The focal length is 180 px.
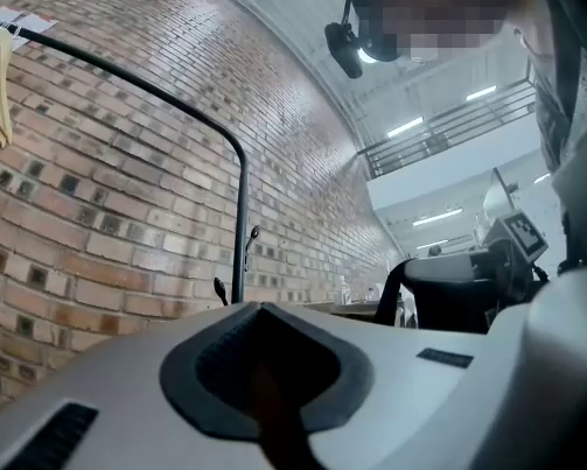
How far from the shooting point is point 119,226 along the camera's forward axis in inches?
12.76

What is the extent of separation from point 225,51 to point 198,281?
1.522m

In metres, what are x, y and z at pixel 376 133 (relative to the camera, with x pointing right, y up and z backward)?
(2.819, 3.218, -5.090)

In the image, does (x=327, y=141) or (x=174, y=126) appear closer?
(x=174, y=126)

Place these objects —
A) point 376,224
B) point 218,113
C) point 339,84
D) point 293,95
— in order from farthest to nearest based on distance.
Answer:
point 339,84, point 376,224, point 293,95, point 218,113

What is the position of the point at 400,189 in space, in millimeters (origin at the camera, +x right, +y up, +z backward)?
(2117, 834, -3203)

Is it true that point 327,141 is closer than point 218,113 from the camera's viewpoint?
No

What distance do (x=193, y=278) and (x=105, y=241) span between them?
26.6 centimetres

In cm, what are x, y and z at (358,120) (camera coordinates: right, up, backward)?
(216.4, 349.2, -481.1)

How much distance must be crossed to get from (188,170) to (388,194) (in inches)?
142.41

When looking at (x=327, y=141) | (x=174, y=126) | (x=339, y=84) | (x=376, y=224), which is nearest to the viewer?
(x=174, y=126)

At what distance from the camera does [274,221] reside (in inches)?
33.59

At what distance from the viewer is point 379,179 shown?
11.296ft

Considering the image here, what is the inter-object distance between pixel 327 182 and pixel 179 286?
4.780 feet

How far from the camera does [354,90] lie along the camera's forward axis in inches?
155.47

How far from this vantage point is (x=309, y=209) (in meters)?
1.174

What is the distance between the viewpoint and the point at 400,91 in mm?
3913

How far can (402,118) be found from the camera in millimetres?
4637

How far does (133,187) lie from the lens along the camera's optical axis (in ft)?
1.189

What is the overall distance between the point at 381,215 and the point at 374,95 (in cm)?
363.3

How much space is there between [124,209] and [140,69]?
24.39 inches

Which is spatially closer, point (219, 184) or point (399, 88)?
point (219, 184)

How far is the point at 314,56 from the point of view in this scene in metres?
3.044
